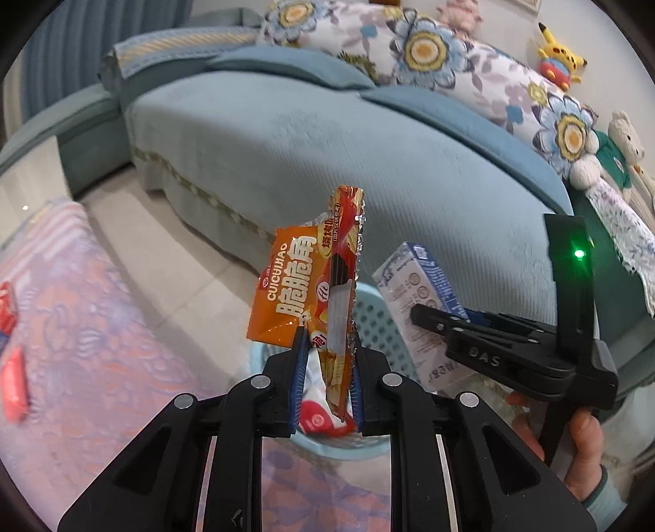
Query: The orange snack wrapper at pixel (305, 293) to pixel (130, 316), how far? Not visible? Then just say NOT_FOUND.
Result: around 14.1 cm
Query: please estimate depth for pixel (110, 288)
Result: around 15.1 cm
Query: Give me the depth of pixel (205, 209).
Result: around 58.5 cm
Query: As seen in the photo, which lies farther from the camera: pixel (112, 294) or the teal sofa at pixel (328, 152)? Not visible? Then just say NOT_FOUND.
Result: the teal sofa at pixel (328, 152)
